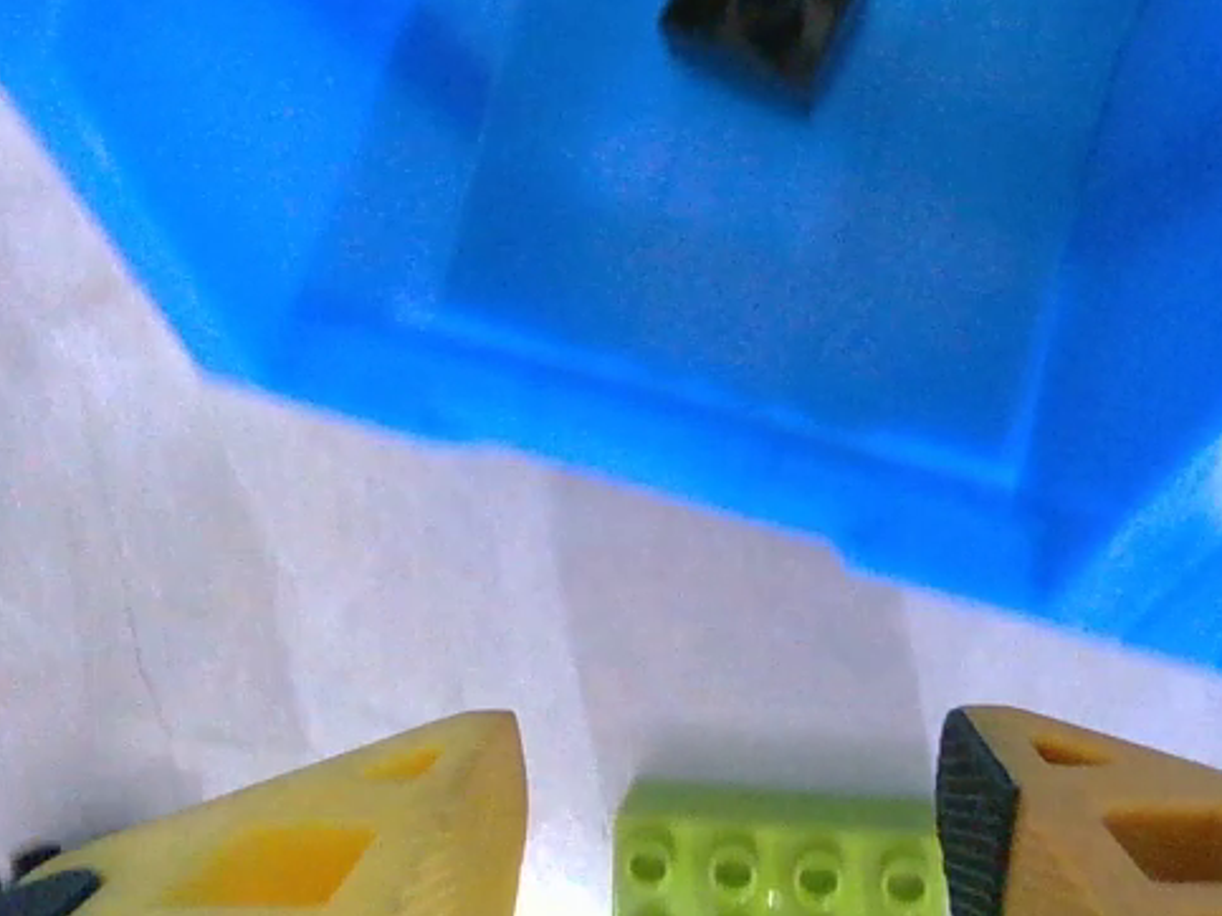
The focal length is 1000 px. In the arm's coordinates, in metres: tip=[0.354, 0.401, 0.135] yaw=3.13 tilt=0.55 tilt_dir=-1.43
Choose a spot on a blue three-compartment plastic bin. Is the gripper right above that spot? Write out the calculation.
Blue three-compartment plastic bin: at (679, 423)
Where the gripper would land: (782, 602)
Error right in the picture: about -0.013 m
Error up in the picture: about 0.036 m
Picture right, in the arm's axes = (cos(yaw), sin(yaw)) = (cos(3.13), sin(3.13)) = (-1.000, 0.012)
Picture up, in the arm's axes = (-sin(yaw), cos(yaw)) = (-0.012, -1.000)
Move = error right * picture right + error up * picture up = -0.013 * (-1.000, 0.012) + 0.036 * (-0.012, -1.000) = (0.013, -0.036) m
Target = tip + move = (0.354, 0.401) + (0.013, -0.036) = (0.367, 0.365) m
Distance to move = sqrt(0.013^2 + (-0.036)^2) = 0.038 m
Lined up (within 0.02 m)? 0.038 >= 0.02, so no
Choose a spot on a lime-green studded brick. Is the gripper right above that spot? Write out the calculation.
Lime-green studded brick: at (780, 912)
Where the gripper would land: (782, 602)
Error right in the picture: about 0.000 m
Error up in the picture: about -0.055 m
Picture right, in the arm's axes = (cos(yaw), sin(yaw)) = (cos(3.13), sin(3.13)) = (-1.000, 0.012)
Picture up, in the arm's axes = (-sin(yaw), cos(yaw)) = (-0.012, -1.000)
Move = error right * picture right + error up * picture up = 0.000 * (-1.000, 0.012) + (-0.055) * (-0.012, -1.000) = (0.001, 0.055) m
Target = tip + move = (0.354, 0.401) + (0.001, 0.055) = (0.355, 0.456) m
Distance to move = sqrt(0.001^2 + 0.055^2) = 0.055 m
Lined up (within 0.02 m)? 0.055 >= 0.02, so no
